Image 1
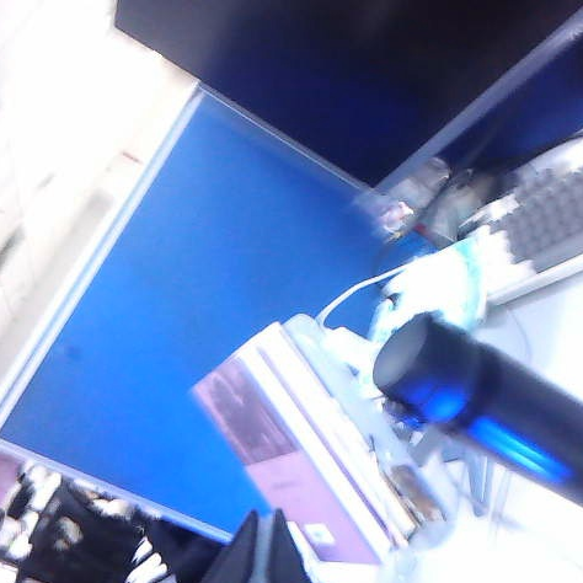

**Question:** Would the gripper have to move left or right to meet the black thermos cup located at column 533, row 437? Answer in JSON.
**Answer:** {"value": "right"}

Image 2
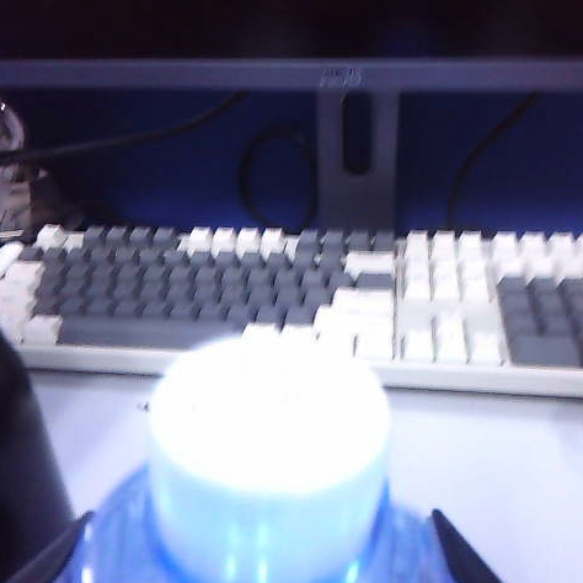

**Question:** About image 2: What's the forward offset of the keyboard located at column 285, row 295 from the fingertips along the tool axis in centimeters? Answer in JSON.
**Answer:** {"value_cm": 25.3}

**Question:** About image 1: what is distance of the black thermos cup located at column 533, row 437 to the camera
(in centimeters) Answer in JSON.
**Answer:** {"value_cm": 34.9}

